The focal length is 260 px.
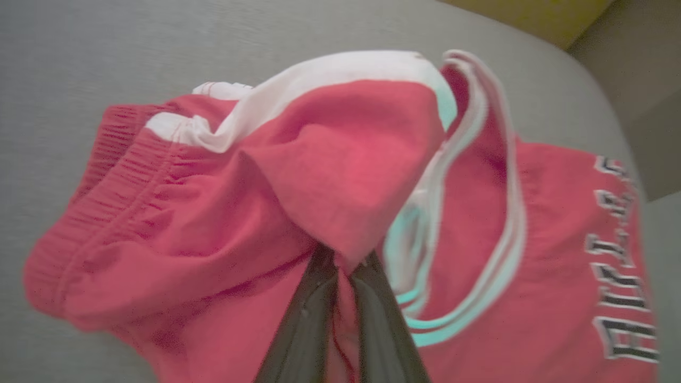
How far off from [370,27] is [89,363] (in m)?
0.345

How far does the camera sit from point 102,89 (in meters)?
0.172

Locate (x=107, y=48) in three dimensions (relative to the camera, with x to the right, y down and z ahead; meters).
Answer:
(-0.173, -0.122, 0.185)

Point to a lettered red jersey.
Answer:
[574,240]

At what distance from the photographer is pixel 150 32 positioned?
7.80 inches

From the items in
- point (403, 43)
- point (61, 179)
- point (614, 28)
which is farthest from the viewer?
point (614, 28)

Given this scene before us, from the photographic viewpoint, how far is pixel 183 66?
19.2cm

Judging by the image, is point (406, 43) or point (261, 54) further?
point (406, 43)

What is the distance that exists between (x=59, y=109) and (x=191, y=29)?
113 mm

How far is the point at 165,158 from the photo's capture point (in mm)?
127

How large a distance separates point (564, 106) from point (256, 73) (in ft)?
1.199

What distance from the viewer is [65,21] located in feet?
0.615

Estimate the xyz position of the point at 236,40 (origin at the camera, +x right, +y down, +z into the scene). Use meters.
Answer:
(-0.086, -0.142, 0.213)

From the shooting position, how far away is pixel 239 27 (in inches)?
8.70

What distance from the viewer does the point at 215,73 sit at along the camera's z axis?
0.643 feet

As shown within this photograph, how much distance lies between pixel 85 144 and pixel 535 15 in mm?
569

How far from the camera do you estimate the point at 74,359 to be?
0.424 ft

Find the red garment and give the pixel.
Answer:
(346,160)

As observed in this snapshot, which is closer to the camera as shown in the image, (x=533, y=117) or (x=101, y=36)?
(x=101, y=36)
